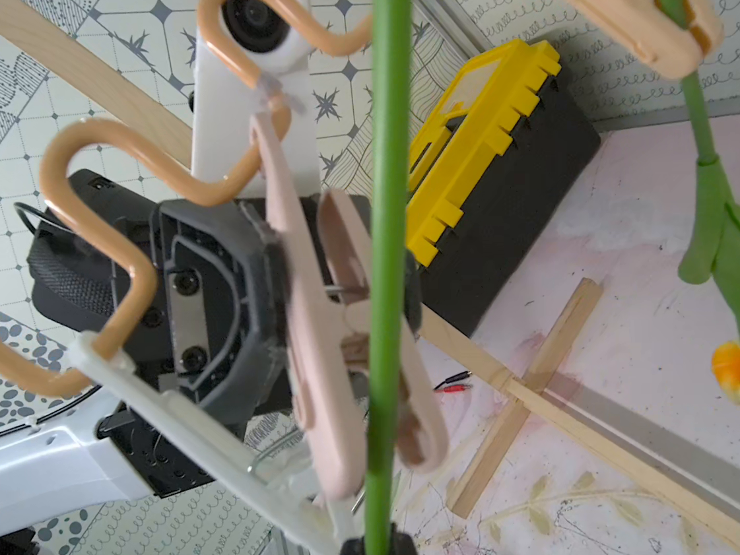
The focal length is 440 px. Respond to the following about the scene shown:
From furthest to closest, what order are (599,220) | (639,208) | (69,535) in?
1. (69,535)
2. (599,220)
3. (639,208)

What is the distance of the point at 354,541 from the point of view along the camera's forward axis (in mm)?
85

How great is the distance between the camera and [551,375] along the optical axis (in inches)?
18.31

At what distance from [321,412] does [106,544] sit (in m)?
0.801

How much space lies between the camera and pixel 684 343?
37.8cm

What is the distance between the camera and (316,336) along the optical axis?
73 mm

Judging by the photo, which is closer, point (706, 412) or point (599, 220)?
point (706, 412)

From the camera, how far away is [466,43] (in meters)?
0.700

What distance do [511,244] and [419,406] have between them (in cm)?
55.4

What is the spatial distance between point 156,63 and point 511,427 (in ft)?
1.956

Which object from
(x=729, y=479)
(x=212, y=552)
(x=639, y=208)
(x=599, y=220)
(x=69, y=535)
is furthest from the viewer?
(x=212, y=552)

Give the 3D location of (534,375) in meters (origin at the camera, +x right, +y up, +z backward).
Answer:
(0.174, -0.098, -0.462)

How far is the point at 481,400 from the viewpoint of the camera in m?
0.529

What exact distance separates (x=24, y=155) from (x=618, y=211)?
28.28 inches

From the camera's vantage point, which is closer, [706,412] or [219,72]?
[219,72]

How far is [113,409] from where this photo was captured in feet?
0.825

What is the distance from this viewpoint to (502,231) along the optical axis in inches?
22.80

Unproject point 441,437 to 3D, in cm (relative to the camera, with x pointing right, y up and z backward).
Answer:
(1.2, -2.5, -7.2)

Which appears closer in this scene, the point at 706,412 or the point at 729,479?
the point at 729,479

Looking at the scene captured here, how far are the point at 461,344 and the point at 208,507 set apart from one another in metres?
0.532

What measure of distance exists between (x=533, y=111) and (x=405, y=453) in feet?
1.819

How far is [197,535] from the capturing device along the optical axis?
0.705 metres

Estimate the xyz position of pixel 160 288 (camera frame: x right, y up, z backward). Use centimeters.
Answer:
(-6.9, -0.4, -14.6)
